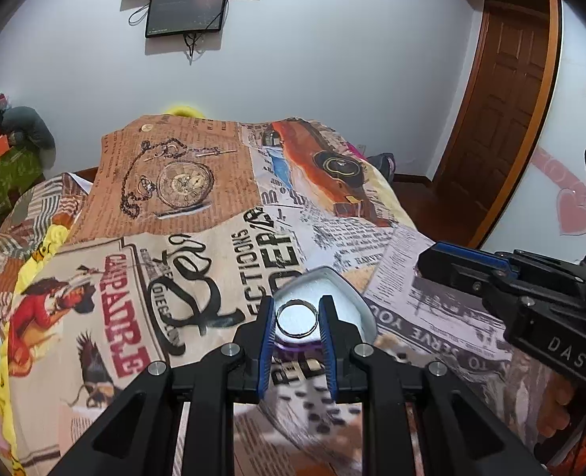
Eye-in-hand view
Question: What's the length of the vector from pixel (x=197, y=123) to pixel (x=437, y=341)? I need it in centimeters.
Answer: Estimated: 78.4 centimeters.

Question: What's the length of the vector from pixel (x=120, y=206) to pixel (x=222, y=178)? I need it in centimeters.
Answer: Estimated: 22.9 centimeters.

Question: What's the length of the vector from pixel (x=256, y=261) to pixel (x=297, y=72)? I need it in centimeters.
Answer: Estimated: 132.5 centimeters.

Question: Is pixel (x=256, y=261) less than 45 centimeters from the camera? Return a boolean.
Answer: True

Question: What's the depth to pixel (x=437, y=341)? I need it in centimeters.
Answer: The depth is 21.5 centimeters.

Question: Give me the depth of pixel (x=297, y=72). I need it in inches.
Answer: About 45.9 inches.

